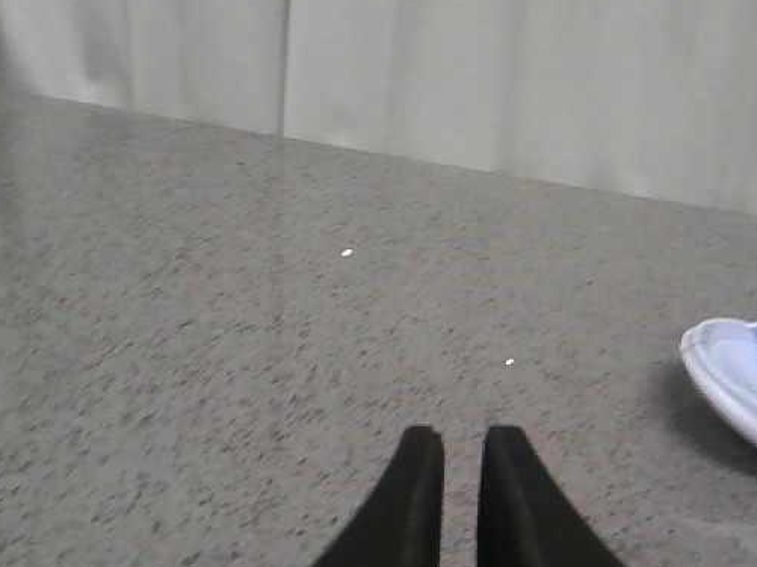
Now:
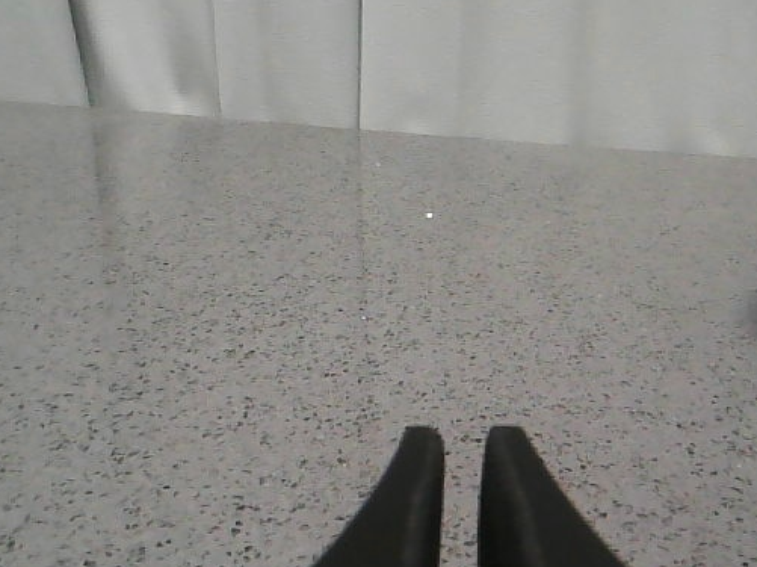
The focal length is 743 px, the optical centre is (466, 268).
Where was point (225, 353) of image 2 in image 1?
[118, 420]
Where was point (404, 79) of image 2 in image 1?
[332, 91]
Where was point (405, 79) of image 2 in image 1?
[333, 91]
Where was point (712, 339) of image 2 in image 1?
[613, 419]
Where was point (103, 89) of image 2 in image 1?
[4, 70]
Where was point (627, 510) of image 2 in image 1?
out of view
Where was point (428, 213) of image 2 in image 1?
[346, 250]
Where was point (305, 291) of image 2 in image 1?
[210, 342]
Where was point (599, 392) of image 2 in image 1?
hidden
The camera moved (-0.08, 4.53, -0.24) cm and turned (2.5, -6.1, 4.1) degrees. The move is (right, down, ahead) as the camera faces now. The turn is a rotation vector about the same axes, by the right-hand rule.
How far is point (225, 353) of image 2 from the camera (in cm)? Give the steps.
Same point in image 1: (118, 420)
Lens distortion: small
With the camera's turn undone = (118, 420) rotated by (-2.5, 6.1, -4.1) degrees = (219, 468)
Shift in y = 468 - 353 = 115 px
Pixels from centre = 468 - 268 = 200 px
Depth = (focal length · move down - pixels from centre · move ahead) / shift = (743 · 4.53 - 200 · (-0.24)) / 115 = (3365.79 - (-48)) / 115 = 3413.79 / 115 = 29.7 cm
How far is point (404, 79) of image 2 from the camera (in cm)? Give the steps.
Same point in image 1: (332, 91)
Lens distortion: small
With the camera's turn undone = (332, 91) rotated by (-2.5, 6.1, -4.1) degrees = (402, 134)
Shift in y = 134 - 79 = 55 px
Pixels from centre = 134 - 268 = -134 px
Depth = (focal length · move down - pixels from centre · move ahead) / shift = (743 · 4.53 - (-134) · (-0.24)) / 55 = (3365.79 - 32.16) / 55 = 3333.63 / 55 = 60.6 cm
